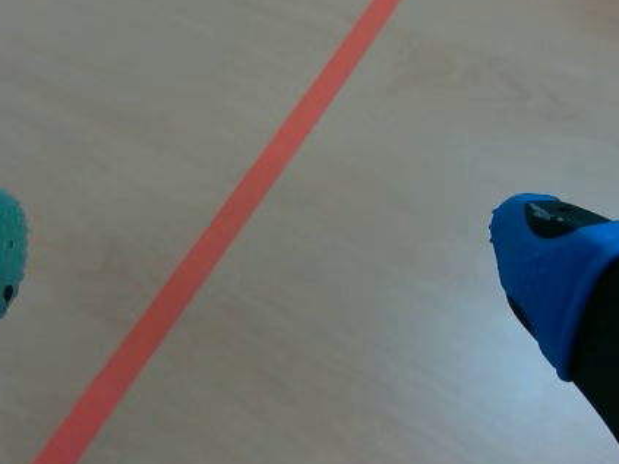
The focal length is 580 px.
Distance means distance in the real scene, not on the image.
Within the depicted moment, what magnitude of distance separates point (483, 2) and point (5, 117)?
37.6 centimetres

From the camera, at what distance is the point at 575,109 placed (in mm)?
379

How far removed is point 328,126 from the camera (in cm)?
39.1

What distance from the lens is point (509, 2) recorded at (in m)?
0.430

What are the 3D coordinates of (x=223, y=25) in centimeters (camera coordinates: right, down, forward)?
(-6.9, -16.5, 44.8)

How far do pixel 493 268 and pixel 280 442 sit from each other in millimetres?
154

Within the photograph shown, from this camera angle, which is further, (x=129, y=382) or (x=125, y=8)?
(x=125, y=8)

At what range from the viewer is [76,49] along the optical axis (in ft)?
1.485

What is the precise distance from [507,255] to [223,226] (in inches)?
10.70

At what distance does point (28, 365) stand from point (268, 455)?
0.149 meters

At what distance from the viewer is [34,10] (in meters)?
0.480

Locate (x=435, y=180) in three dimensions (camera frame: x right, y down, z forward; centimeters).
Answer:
(8.0, -3.3, 36.3)

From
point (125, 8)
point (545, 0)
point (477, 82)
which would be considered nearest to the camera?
point (477, 82)

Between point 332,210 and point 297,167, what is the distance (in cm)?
4.0

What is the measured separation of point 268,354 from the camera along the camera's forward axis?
0.322 meters

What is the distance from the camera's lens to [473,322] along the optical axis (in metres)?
0.319

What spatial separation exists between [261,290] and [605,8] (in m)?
0.333

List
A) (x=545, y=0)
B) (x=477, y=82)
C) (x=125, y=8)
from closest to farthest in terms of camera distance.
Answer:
(x=477, y=82)
(x=545, y=0)
(x=125, y=8)

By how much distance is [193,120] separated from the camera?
40.4cm

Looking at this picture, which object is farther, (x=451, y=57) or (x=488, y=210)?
(x=451, y=57)

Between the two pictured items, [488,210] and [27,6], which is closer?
[488,210]

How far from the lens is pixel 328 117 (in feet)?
1.293

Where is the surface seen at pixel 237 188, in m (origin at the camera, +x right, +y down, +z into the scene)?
(-0.047, -0.029, 0.375)
